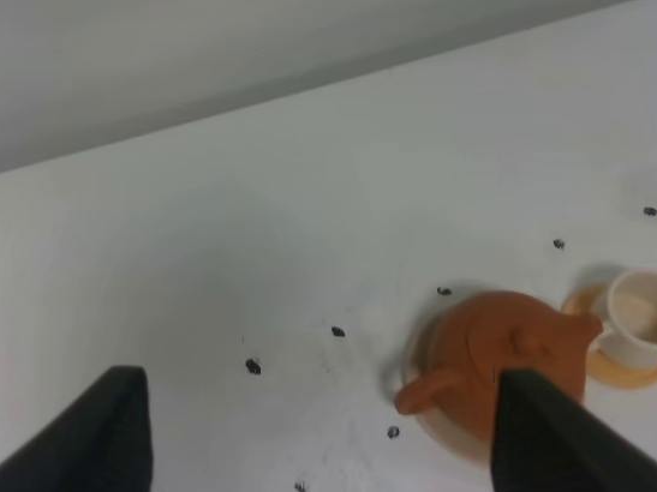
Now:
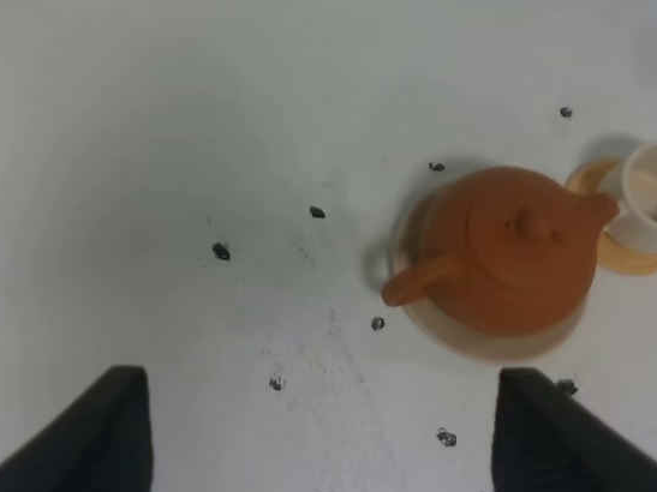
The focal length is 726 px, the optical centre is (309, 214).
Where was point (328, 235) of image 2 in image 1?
[348, 352]
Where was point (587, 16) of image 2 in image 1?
[575, 160]
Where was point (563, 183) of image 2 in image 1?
[559, 305]
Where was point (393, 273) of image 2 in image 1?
[405, 384]
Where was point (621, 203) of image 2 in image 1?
[606, 323]
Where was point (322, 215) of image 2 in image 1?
[342, 334]
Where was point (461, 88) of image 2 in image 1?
[464, 222]
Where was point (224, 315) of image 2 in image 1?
[254, 423]
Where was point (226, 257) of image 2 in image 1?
[257, 371]
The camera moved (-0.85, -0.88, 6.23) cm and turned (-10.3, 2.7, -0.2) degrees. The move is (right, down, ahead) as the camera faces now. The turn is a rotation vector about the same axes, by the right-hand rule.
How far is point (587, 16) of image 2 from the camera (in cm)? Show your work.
Match in image 1: (575, 160)
Lens distortion: small
With the camera's turn undone = (575, 160) rotated by (10.3, -2.7, 0.2) degrees = (544, 28)
Disparity in x = 544 − 587 = -43 px
Pixels from centre = 544 − 309 = 235 px
Depth = (focal length × move right − pixels from centre × move ahead) ÷ disparity = (726 × (-0.85) − 235 × 6.23) ÷ (-43) = (-617.1 − 1464.05) ÷ (-43) = -2081.15 ÷ (-43) = 48.4 cm
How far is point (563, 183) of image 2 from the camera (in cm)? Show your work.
Match in image 1: (559, 305)
Lens distortion: small
With the camera's turn undone = (559, 305) rotated by (10.3, -2.7, 0.2) degrees = (520, 174)
Disparity in x = 520 − 563 = -43 px
Pixels from centre = 520 − 309 = 211 px
Depth = (focal length × move right − pixels from centre × move ahead) ÷ disparity = (726 × (-0.85) − 211 × 6.23) ÷ (-43) = (-617.1 − 1314.53) ÷ (-43) = -1931.63 ÷ (-43) = 44.9 cm
